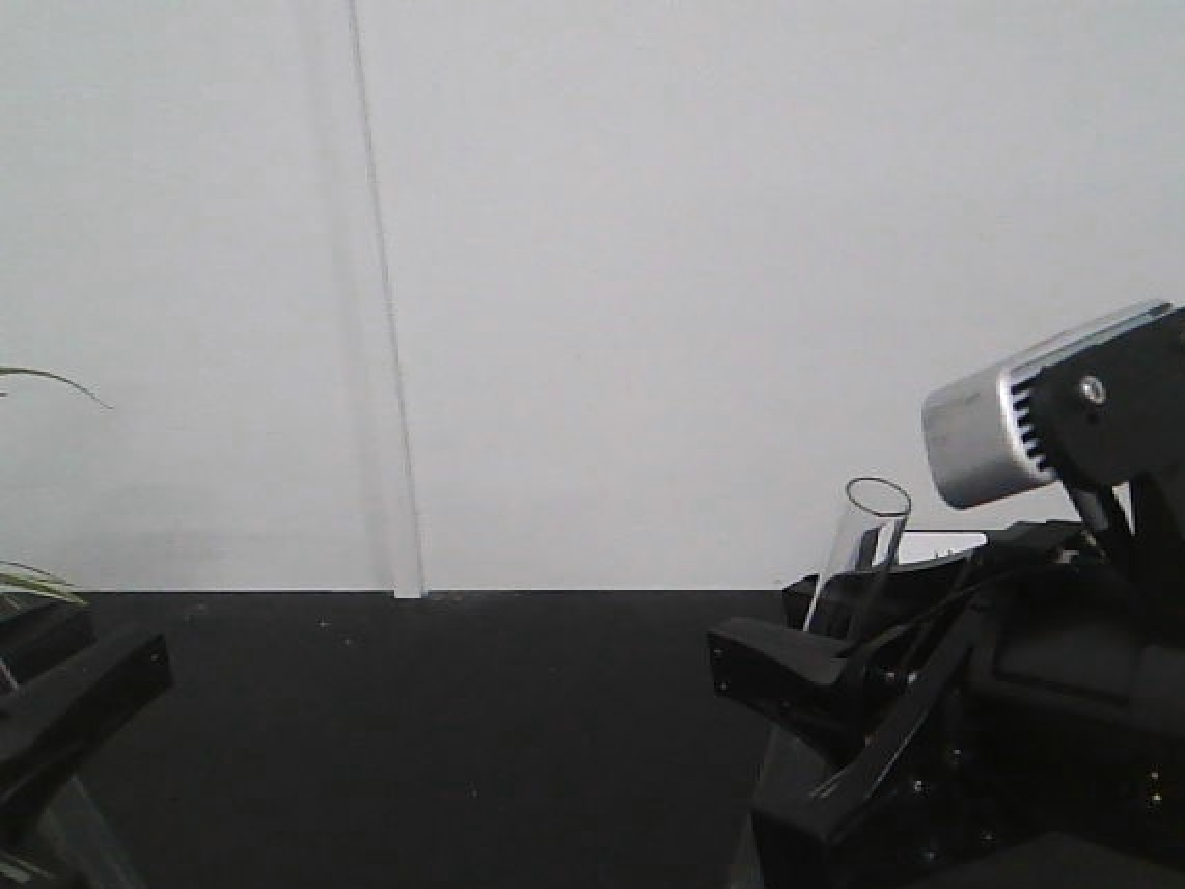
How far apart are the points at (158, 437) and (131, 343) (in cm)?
9.1
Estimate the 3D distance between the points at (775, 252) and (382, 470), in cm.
40.7
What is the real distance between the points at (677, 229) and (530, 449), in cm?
24.1
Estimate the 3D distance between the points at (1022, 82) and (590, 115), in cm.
34.6
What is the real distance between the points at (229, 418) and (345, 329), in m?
0.149
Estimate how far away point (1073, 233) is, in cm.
87.0
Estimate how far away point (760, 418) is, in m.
0.934
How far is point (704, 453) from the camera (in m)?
0.948
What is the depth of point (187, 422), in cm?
94.3
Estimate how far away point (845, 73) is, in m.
0.811
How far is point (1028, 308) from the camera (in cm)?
89.3
